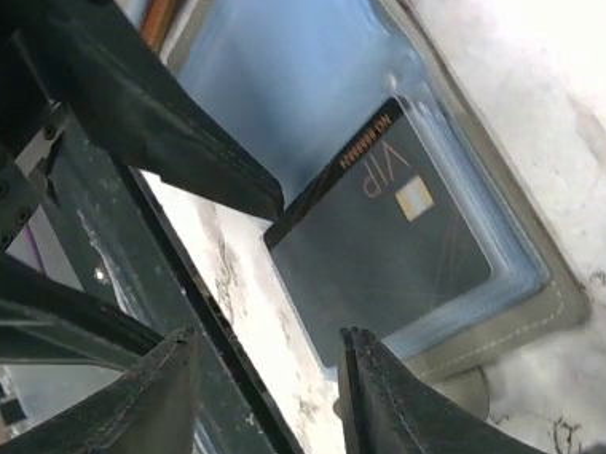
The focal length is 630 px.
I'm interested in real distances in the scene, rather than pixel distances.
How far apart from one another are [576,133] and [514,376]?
6.8cm

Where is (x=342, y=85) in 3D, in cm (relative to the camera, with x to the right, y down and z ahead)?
(1.1, -4.0, 17.8)

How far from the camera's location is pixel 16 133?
0.20 m

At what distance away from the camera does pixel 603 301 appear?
145 mm

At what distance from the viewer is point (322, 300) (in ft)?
0.69

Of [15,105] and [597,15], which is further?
[15,105]

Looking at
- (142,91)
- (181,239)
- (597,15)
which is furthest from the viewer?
(181,239)

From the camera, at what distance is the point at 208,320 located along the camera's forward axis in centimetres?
32.3

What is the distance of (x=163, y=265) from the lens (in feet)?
1.10

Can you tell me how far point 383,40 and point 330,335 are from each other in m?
0.10

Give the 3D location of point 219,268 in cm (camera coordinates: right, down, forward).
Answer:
(-3.8, 1.9, 28.4)

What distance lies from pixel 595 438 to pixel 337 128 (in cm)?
10.8

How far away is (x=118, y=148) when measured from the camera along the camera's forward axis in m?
0.21

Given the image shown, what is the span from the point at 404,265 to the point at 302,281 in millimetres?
50

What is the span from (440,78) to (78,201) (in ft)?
0.99

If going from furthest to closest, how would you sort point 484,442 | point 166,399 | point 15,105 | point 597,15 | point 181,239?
point 181,239 → point 15,105 → point 597,15 → point 166,399 → point 484,442

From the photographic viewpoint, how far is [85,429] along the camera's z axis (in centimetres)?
8.5

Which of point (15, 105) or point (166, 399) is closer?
point (166, 399)

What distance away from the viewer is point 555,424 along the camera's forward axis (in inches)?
6.39

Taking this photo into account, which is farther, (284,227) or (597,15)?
(284,227)

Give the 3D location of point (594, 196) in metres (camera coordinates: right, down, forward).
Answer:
(0.065, -0.007, 0.141)

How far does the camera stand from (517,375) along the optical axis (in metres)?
0.17

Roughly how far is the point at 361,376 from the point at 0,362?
0.389ft
